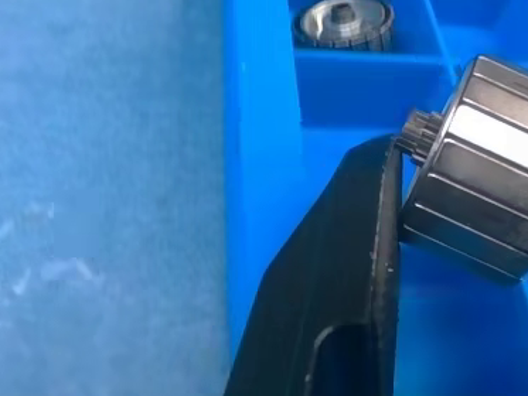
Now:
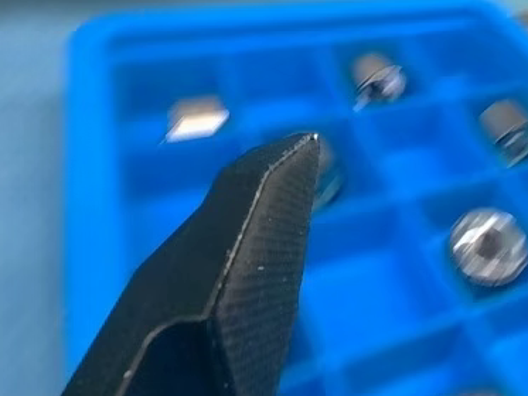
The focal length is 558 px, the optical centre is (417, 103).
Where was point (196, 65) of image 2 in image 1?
out of view
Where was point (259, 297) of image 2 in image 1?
on the gripper
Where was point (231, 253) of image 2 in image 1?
on the gripper
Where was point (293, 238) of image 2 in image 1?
on the gripper
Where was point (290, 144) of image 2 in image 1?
on the gripper
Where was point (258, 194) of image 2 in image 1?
on the gripper
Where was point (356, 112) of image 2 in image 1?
out of view
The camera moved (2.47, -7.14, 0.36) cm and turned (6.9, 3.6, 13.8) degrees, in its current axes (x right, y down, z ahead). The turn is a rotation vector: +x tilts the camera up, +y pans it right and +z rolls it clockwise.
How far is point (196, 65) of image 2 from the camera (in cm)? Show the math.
Match in image 1: out of view, so can't triangulate
Depth: about 25.3 cm
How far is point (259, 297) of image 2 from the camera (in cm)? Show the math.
Match in image 1: it moves with the camera, so can't triangulate
Depth: about 7.2 cm
